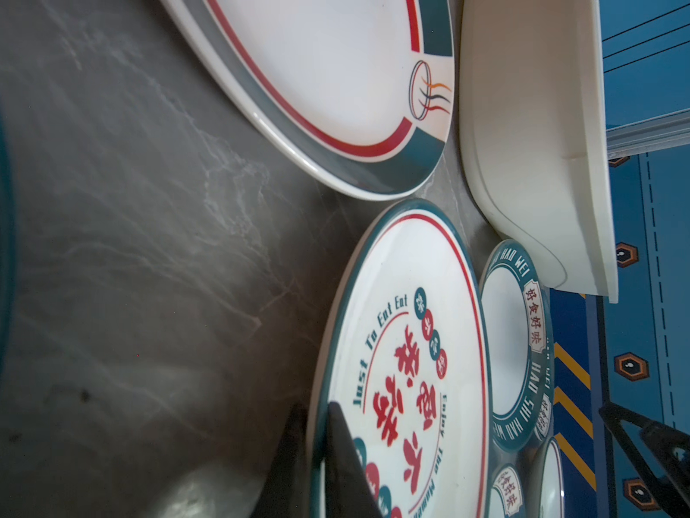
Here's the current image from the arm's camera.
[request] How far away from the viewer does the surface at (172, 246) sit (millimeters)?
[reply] 82 mm
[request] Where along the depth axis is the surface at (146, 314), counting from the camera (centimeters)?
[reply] 7.6 cm
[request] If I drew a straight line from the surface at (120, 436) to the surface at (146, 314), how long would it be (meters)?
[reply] 0.030 m
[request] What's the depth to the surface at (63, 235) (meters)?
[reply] 0.063 m
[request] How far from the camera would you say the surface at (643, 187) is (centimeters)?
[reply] 63.2 cm
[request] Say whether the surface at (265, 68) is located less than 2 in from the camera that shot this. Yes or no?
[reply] No
